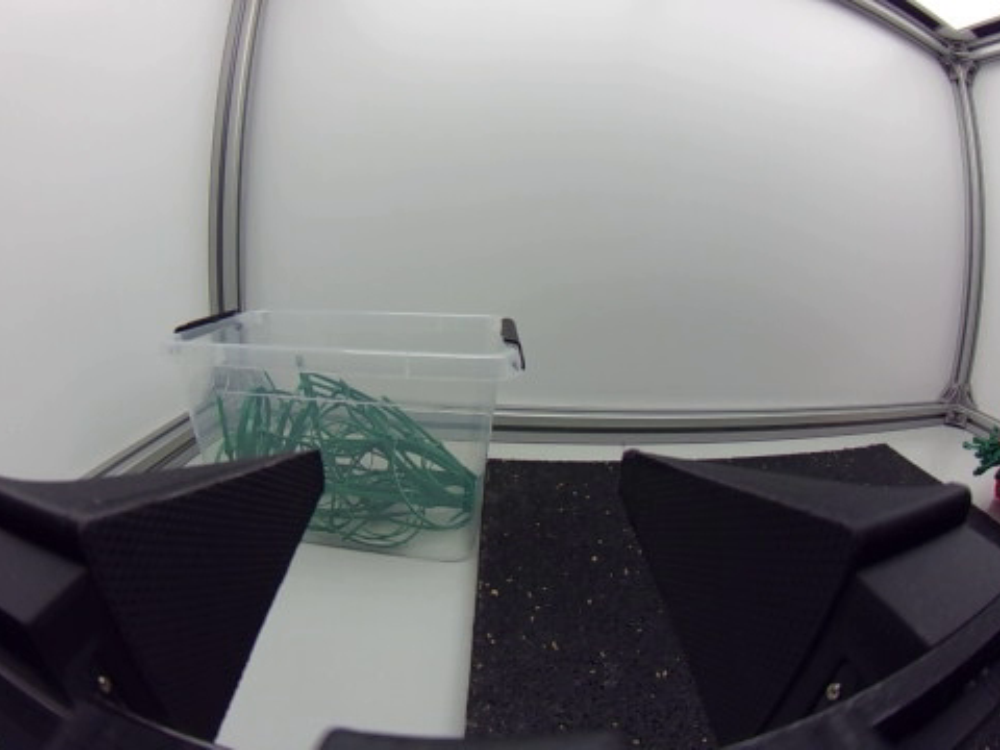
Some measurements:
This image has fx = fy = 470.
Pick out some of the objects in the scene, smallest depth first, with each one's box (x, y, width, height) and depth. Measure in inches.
- clear plastic bin: [171, 310, 354, 250]; 12.4 in
- green cable: [217, 373, 262, 175]; 13.1 in

